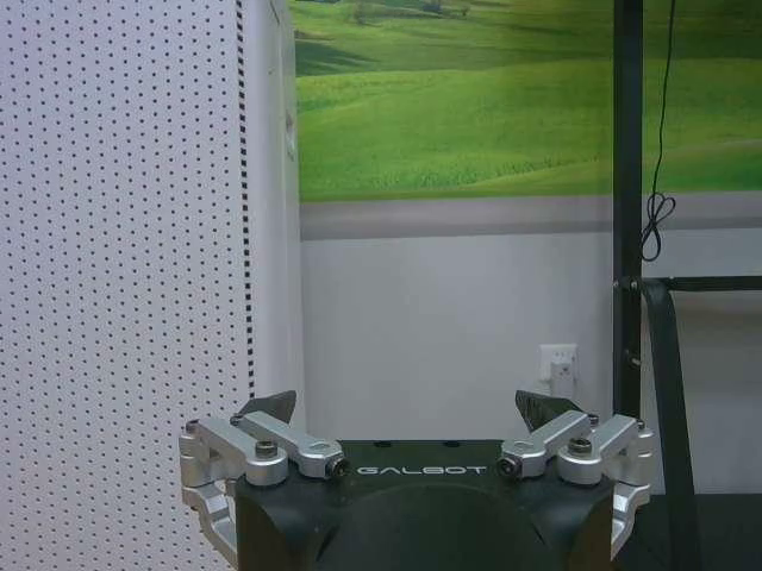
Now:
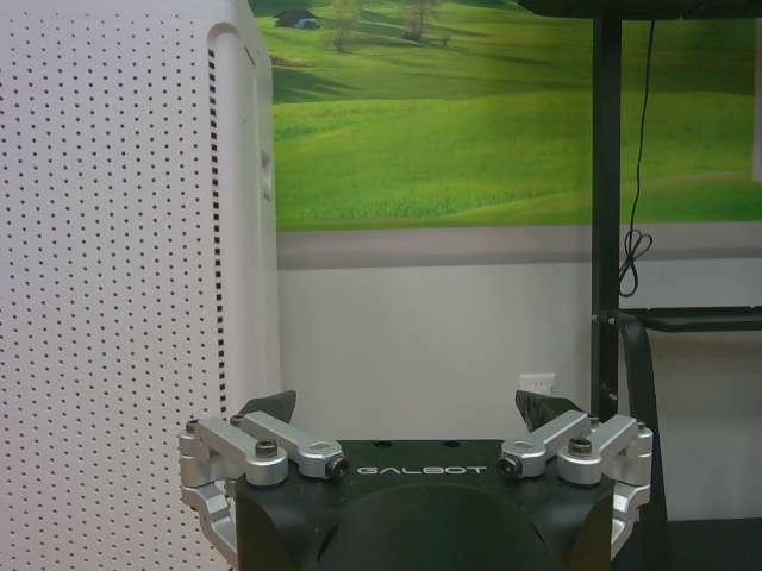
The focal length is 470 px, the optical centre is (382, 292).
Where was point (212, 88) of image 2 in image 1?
[240, 38]
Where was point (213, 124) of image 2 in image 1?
[241, 72]
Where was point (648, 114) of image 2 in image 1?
[670, 82]
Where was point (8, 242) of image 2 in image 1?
[46, 188]
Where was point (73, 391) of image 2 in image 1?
[106, 334]
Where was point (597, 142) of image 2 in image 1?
[618, 107]
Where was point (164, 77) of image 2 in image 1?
[194, 26]
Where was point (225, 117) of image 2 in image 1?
[252, 65]
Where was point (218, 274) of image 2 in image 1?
[246, 219]
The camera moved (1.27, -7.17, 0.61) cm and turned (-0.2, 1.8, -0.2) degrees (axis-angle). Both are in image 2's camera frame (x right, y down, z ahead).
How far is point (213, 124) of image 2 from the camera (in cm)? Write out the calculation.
In image 1: (241, 72)
Lens distortion: small
Corrected for the turn = (241, 72) rotated by (0.2, -1.8, 0.2) degrees = (225, 67)
Disparity in y = 67 - 124 = -57 px
Pixels from centre = 67 - 292 = -225 px
Depth = (focal length * move down - pixels from centre * move ahead) / disparity = (470 * (-7.17) - (-225) * 0.61) / (-57) = (-3369.9 - (-137.25)) / (-57) = -3232.65 / (-57) = 56.7 cm
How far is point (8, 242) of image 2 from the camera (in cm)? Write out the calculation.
In image 1: (46, 188)
Lens distortion: small
Corrected for the turn = (46, 188) rotated by (0.2, -1.8, 0.2) degrees = (23, 183)
Disparity in y = 183 - 242 = -59 px
Pixels from centre = 183 - 292 = -109 px
Depth = (focal length * move down - pixels from centre * move ahead) / disparity = (470 * (-7.17) - (-109) * 0.61) / (-59) = (-3369.9 - (-66.49)) / (-59) = -3303.41 / (-59) = 56.0 cm
